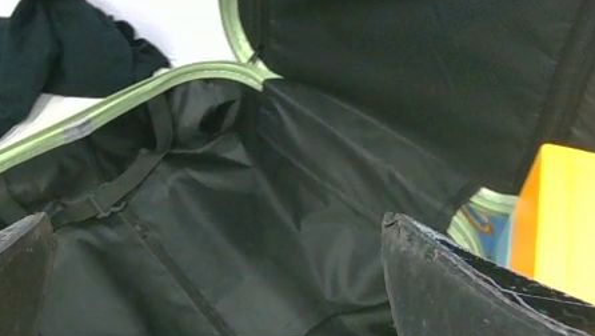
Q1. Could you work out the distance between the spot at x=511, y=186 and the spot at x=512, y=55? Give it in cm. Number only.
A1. 11.6

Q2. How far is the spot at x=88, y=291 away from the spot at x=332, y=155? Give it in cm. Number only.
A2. 27.8

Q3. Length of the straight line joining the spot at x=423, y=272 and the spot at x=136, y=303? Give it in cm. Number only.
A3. 47.3

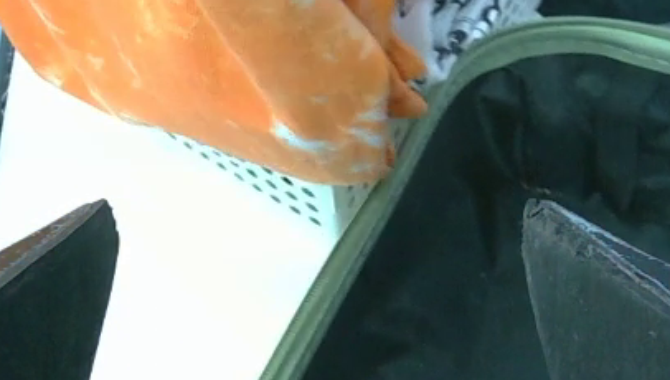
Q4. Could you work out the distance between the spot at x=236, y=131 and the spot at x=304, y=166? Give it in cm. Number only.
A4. 3.0

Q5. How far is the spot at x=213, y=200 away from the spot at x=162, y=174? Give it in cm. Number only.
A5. 4.4

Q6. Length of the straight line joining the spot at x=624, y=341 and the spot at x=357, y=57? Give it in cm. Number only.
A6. 16.3

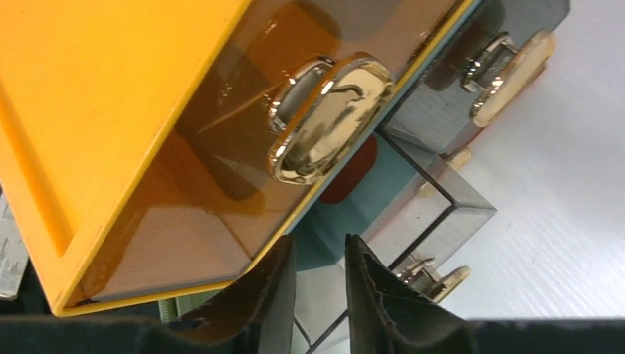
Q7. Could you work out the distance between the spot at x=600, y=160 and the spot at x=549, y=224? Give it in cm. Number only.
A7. 4.4

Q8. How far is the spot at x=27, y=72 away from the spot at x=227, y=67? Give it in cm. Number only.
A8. 8.5

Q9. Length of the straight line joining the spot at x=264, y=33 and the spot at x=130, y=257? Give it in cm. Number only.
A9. 6.8

